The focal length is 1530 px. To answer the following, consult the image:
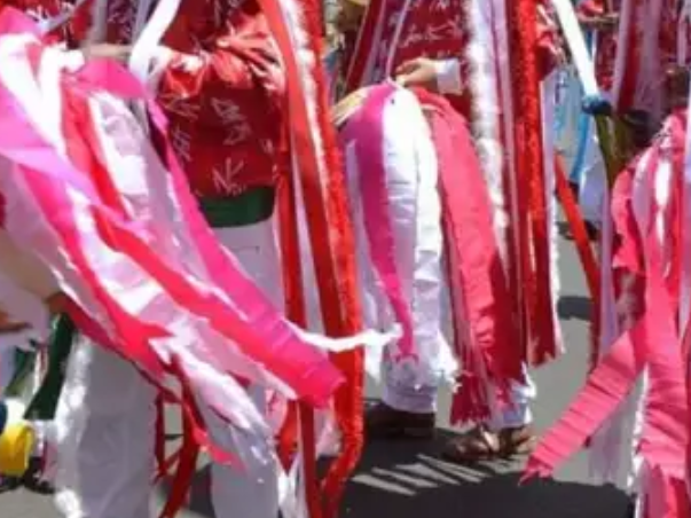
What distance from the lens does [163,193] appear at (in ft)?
10.3

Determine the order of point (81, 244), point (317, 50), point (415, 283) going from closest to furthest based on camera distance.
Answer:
1. point (81, 244)
2. point (317, 50)
3. point (415, 283)

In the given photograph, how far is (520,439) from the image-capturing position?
202 inches

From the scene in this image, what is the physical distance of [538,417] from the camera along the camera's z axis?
5.67m

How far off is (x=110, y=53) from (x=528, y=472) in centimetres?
144

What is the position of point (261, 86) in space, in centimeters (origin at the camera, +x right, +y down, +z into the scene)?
(-18, -38, 332)

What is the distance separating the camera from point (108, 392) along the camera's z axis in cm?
357

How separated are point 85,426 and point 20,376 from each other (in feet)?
0.63

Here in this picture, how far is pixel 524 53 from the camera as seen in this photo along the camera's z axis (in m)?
4.82

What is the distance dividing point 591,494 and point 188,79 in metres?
2.15

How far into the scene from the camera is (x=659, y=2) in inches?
161

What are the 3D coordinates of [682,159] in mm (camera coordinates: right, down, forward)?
(841, -247, 3794)

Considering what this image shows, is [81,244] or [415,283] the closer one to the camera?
[81,244]

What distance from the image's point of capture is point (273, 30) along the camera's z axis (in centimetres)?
335

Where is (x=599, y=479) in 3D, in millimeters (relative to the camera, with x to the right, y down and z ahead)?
(688, 594, 4164)

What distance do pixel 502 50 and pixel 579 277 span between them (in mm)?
4022

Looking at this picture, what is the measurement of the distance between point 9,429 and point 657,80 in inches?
76.7

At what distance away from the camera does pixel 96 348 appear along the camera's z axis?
11.6ft

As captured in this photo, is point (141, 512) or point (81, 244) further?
point (141, 512)

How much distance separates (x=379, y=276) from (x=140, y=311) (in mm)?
1846

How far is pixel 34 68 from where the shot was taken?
2957 mm

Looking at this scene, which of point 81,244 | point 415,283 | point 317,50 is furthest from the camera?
point 415,283
